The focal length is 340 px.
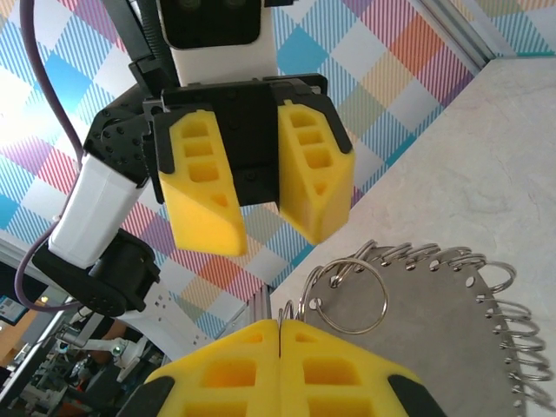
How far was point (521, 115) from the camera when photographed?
1.705ft

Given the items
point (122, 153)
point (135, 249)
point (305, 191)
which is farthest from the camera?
point (135, 249)

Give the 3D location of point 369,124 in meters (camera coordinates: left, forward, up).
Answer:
(-0.217, 0.772, 0.193)

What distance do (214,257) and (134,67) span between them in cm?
68.4

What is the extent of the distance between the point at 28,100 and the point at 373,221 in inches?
29.68

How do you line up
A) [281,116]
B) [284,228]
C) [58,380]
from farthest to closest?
1. [58,380]
2. [284,228]
3. [281,116]

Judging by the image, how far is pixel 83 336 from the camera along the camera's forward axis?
0.997 meters

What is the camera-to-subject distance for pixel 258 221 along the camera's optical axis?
0.845m

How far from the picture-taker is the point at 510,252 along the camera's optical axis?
1.325 feet

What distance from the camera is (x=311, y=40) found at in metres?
0.695

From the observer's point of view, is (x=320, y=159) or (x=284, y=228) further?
(x=284, y=228)

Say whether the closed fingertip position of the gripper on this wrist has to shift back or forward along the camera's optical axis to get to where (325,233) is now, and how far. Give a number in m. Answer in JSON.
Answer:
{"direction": "forward", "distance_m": 0.033}

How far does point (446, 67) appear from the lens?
0.735 metres

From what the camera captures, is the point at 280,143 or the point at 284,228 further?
the point at 284,228

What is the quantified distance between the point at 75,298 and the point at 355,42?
680mm

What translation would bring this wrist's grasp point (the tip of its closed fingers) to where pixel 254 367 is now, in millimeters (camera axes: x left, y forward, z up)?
(5, -23, 3)

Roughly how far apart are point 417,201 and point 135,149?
496 millimetres

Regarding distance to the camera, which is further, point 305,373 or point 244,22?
point 244,22

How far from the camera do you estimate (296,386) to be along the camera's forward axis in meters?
0.061

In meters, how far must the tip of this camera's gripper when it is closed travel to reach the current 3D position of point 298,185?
0.062

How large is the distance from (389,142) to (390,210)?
215 mm

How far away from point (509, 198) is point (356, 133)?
0.386 m

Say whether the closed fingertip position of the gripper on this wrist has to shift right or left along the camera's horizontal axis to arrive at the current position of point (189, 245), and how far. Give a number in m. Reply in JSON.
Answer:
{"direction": "left", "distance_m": 0.033}

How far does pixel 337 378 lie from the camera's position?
2.86 inches

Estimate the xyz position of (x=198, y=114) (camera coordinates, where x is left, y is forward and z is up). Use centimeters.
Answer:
(3.3, 14.7, 4.1)

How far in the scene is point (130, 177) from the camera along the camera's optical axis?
0.294 meters

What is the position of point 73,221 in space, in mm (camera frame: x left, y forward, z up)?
(205, 347, -12)
